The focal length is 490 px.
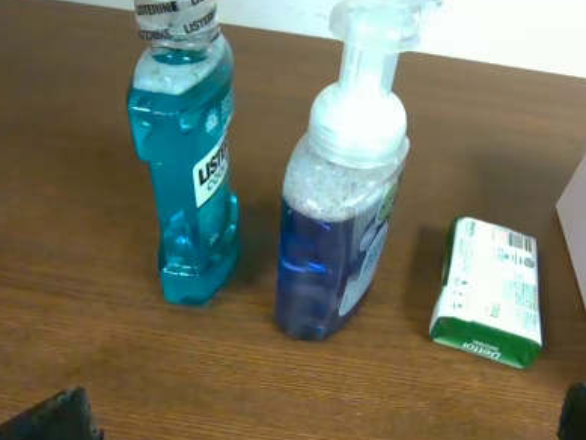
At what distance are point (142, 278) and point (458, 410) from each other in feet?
0.635

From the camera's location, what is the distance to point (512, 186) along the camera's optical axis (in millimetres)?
391

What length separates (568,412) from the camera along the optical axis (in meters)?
0.089

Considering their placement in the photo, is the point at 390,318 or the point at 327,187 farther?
the point at 390,318

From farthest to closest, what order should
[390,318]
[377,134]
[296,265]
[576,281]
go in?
[576,281], [390,318], [296,265], [377,134]

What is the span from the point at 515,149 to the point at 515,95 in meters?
0.114

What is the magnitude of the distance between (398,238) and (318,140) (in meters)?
0.155

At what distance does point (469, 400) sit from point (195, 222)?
0.168 meters

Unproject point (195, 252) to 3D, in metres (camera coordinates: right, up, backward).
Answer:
(-0.050, -0.017, -0.258)

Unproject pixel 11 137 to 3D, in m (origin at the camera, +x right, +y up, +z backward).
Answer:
(-0.215, 0.063, -0.395)

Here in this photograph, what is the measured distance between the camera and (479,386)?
0.253 m

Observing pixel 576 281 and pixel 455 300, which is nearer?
pixel 455 300

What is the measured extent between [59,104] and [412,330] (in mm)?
349

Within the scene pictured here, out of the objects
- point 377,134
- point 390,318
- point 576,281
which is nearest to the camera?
point 377,134

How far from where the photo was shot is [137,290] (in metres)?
0.291

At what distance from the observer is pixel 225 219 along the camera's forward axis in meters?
0.272

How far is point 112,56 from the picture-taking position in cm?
51.1

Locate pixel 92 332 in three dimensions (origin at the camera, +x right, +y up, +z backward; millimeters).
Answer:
(-106, -60, -268)

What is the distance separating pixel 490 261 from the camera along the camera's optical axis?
0.282 m

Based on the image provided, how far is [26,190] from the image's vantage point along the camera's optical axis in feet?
1.152

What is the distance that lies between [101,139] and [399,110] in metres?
0.279

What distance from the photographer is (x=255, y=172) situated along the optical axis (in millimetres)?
382

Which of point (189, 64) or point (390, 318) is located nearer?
point (189, 64)
